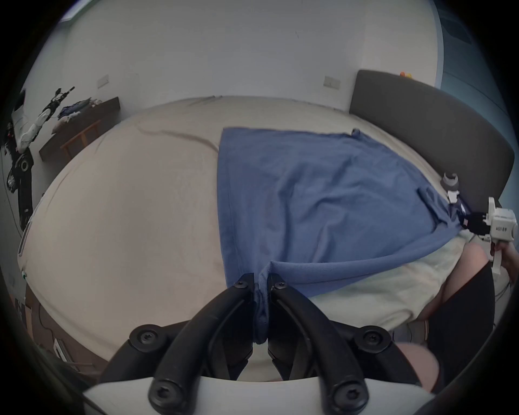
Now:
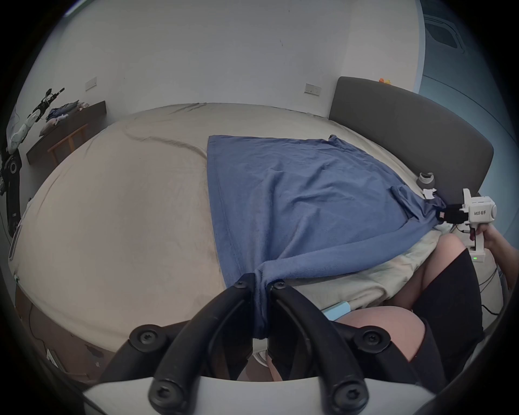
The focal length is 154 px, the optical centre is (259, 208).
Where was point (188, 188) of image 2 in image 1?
[197, 187]
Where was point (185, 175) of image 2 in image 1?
[195, 171]
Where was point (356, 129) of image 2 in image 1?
[378, 124]
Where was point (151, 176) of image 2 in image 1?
[158, 172]
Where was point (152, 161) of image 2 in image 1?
[161, 155]
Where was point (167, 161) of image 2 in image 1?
[176, 155]
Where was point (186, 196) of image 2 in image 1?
[194, 196]
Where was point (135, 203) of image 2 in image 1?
[137, 203]
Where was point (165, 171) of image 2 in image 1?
[173, 167]
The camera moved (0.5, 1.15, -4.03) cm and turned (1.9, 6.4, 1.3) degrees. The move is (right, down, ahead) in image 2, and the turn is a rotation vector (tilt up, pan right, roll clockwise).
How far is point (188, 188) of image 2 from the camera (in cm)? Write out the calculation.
Same point in image 1: (197, 187)
Lens distortion: too large to triangulate
Depth ≈ 25.1 cm
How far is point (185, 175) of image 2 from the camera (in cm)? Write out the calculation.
Same point in image 1: (195, 171)
Lens distortion: too large to triangulate
Depth ≈ 27.8 cm
